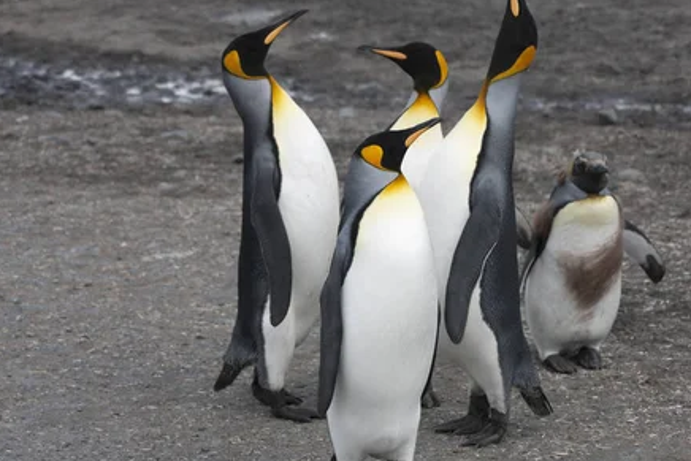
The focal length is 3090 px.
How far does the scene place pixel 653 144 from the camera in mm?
17961

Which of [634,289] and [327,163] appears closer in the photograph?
[327,163]

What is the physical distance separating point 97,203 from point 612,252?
478cm

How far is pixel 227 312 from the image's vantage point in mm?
12875

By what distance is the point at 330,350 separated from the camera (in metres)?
8.70

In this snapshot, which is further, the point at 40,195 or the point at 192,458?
the point at 40,195

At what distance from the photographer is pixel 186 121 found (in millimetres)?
19587

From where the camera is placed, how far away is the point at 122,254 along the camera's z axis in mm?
14347

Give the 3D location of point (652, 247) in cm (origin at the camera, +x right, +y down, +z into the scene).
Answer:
(125, 7, 1252)

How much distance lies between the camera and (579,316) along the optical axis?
11.7 m

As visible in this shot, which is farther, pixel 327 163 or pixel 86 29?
pixel 86 29

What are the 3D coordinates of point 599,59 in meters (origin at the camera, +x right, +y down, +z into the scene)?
(1.81, -1.22, 21.97)

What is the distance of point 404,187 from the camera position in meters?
8.83

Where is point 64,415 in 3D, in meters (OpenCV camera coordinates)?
(-0.96, 0.64, 10.59)

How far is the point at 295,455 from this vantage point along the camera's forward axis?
9.87 metres

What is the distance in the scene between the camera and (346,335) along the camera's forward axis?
28.8 feet

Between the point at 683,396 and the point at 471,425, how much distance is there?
0.96 m

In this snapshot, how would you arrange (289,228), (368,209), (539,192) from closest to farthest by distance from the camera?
(368,209) → (289,228) → (539,192)

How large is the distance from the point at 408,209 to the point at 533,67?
13.2m

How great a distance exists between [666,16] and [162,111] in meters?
5.39

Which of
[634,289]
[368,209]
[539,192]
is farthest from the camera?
[539,192]

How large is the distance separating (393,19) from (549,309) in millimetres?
12518

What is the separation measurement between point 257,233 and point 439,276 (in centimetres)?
67
